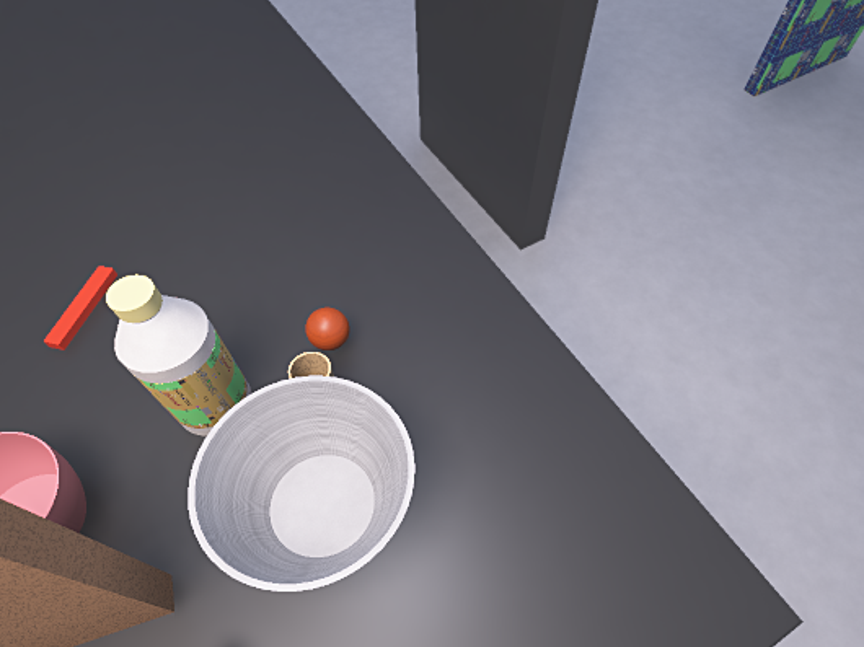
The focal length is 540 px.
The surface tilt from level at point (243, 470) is 66 degrees.
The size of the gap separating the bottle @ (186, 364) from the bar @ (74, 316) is 13.0 centimeters.
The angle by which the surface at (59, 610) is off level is 90 degrees.
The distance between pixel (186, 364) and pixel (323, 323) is 12.9 centimeters.
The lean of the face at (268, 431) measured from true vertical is 24 degrees.
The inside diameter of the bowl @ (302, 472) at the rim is 14.4 centimeters.
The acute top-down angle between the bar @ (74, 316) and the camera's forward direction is 15 degrees.
